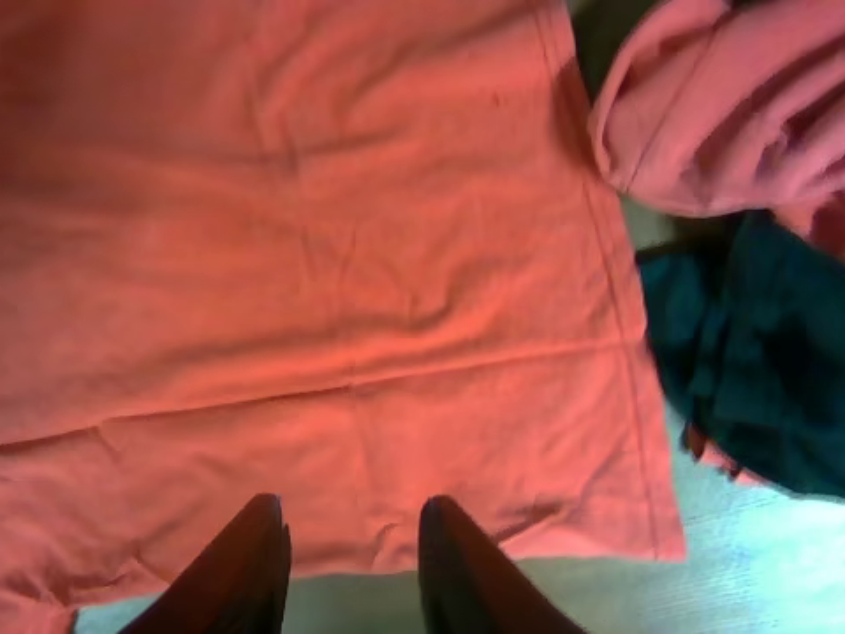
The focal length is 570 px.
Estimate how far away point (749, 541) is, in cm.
30.6
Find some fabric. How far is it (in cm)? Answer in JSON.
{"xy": [212, 254], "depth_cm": 35.7}
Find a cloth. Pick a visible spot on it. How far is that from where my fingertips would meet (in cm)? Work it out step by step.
Where the fingertips would meet: pixel (349, 525), depth ≈ 9.5 cm
Cloth: pixel (784, 326), depth ≈ 26.6 cm
Ahead = object depth − fingertip depth = 26.6 − 9.5 = 17.1 cm
Right of the fingertips ≈ 20.4 cm
Down from the fingertips ≈ -2.9 cm
Total distance = √(ahead² + right² + down²) = √(17.1² + 20.4² + (-2.9)²) = 26.8 cm
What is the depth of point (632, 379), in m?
0.31
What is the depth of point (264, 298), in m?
0.35
